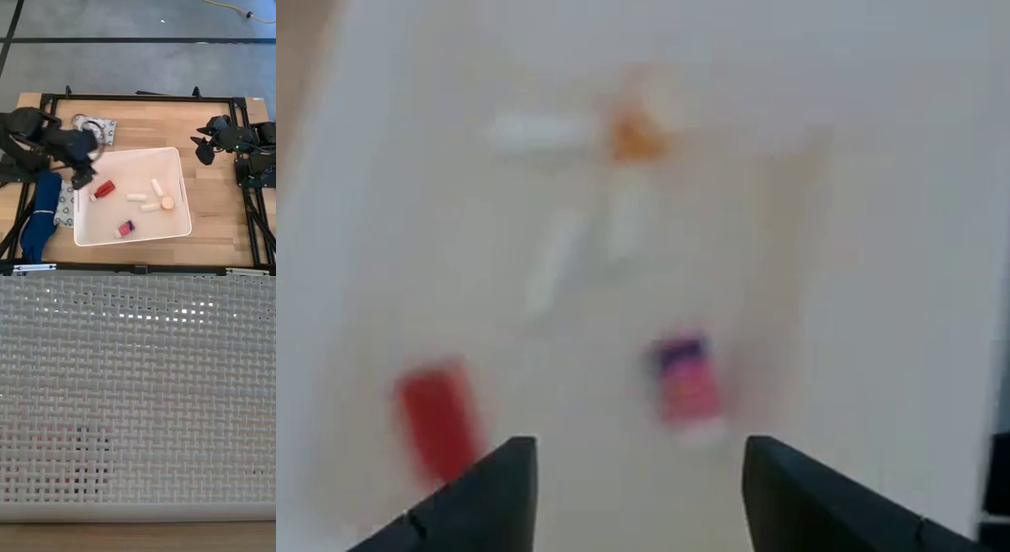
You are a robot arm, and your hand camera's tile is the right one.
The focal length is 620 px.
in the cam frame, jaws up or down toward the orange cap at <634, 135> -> Up
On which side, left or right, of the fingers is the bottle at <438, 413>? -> Left
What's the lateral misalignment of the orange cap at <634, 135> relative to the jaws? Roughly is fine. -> 46 mm right
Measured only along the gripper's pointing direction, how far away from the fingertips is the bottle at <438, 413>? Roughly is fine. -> ~274 mm
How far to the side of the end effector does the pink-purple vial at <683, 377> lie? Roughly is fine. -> 81 mm right
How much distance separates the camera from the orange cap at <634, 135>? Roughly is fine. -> ~500 mm
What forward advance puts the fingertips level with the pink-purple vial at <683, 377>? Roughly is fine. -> ~348 mm
